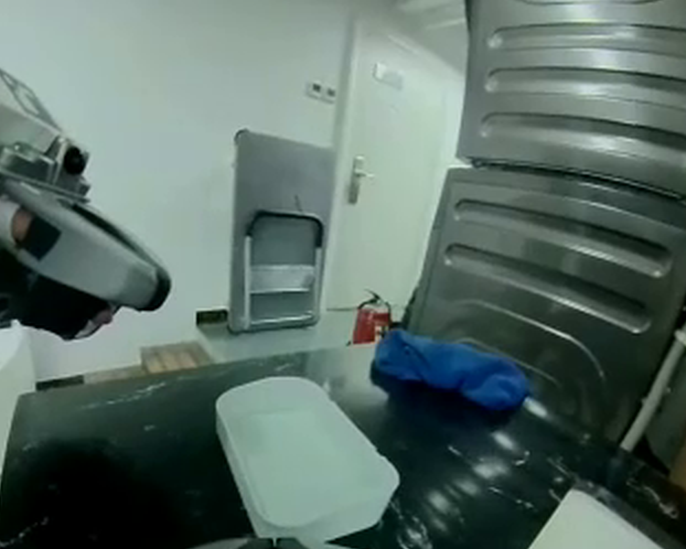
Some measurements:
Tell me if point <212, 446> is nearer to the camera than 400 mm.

Yes.

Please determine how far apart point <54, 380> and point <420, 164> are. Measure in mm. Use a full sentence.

The actual distance between point <54, 380> and point <420, 164> is close to 3051 mm.

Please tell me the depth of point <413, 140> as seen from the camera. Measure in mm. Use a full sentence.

Point <413, 140> lies at roughly 2798 mm from the camera.

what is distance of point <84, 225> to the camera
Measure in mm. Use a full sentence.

Seen from the camera, point <84, 225> lies at a depth of 153 mm.

